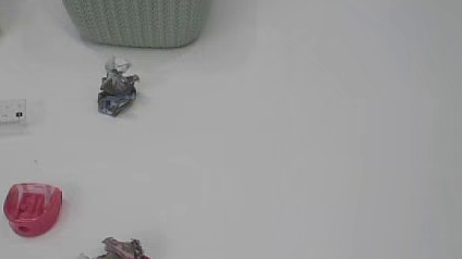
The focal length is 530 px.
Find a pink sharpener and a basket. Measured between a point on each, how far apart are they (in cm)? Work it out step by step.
Pink sharpener: at (33, 204), depth: about 38.9 cm
Basket: at (152, 3), depth: about 47.2 cm
Offset in the image plane: about 19.2 cm
Depth offset = 47.2 - 38.9 = 8.3 cm
Total distance = sqrt(offset in the image plane^2 + depth offset^2) = sqrt(19.2^2 + 8.3^2) = 20.9 cm
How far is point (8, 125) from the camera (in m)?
0.46
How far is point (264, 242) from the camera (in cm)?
39.2
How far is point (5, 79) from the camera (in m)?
0.49
